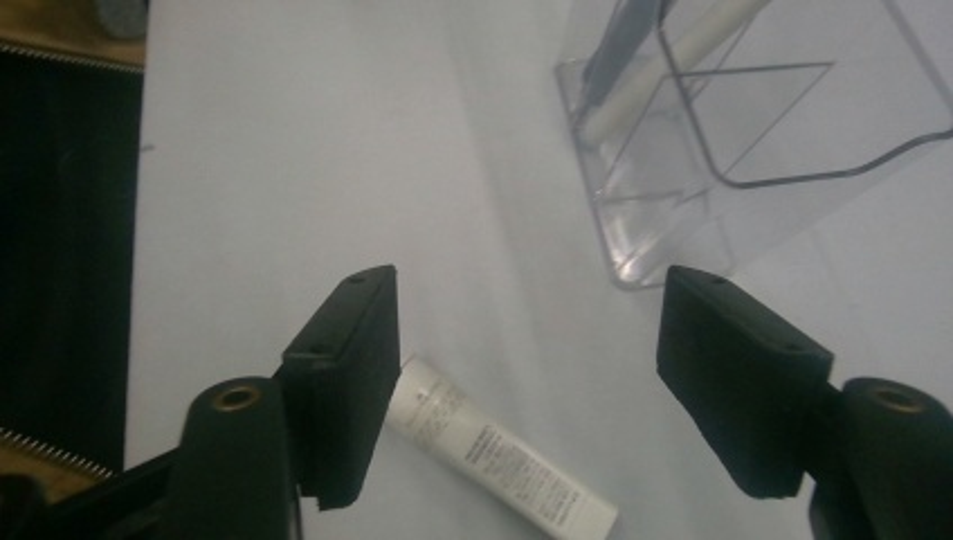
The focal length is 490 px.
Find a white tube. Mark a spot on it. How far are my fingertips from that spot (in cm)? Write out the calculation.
Where the fingertips would meet: at (514, 298), depth: about 11.2 cm
White tube: at (432, 415), depth: about 16.1 cm
Ahead = object depth - fingertip depth = 16.1 - 11.2 = 4.9 cm
Right of the fingertips: about -2.3 cm
Down from the fingertips: about 4.1 cm
Total distance = sqrt(ahead^2 + right^2 + down^2) = sqrt(4.9^2 + (-2.3)^2 + 4.1^2) = 6.8 cm
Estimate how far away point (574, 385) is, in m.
0.193
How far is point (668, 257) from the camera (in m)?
0.180
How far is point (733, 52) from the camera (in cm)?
20.3
